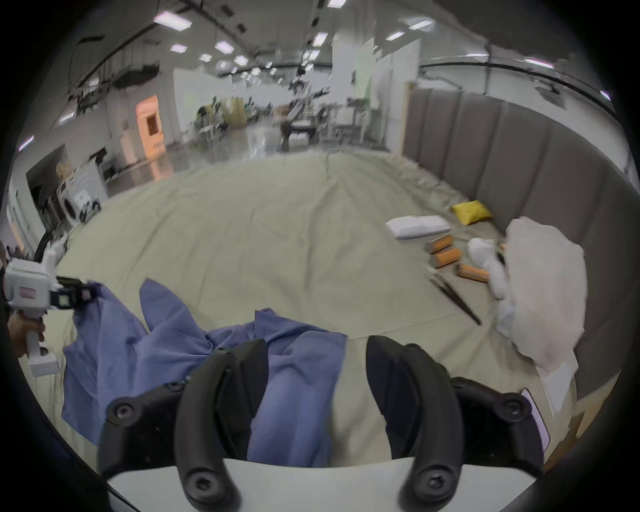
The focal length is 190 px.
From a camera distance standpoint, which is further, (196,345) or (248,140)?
(248,140)

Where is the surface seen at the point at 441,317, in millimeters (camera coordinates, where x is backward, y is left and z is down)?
(-214, -164, 82)

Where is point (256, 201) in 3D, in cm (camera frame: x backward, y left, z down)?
(-42.0, 15.1, -13.1)

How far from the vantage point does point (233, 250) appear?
298 mm

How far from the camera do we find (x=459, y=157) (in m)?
0.430

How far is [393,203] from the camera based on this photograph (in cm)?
40.9

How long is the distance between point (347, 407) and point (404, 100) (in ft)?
3.374

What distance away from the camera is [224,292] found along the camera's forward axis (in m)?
0.238

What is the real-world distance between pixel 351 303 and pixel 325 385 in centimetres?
10.6

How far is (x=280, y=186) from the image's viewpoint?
478 mm

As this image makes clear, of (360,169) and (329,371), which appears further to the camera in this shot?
(360,169)

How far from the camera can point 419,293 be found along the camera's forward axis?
242mm

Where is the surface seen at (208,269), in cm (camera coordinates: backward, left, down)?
(-26.6, 17.7, 2.1)

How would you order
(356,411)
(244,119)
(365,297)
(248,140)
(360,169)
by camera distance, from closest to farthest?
1. (356,411)
2. (365,297)
3. (360,169)
4. (248,140)
5. (244,119)

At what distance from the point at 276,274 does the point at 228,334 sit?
0.107m

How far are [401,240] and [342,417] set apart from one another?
11.29 inches

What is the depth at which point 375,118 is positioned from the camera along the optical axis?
2877 mm

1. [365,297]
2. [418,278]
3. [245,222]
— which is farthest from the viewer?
[245,222]

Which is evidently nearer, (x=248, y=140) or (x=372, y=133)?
(x=372, y=133)

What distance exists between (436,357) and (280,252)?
26.5cm

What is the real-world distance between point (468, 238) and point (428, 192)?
19.9 centimetres

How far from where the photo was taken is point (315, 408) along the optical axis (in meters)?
0.140

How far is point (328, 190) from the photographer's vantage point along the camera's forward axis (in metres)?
0.454
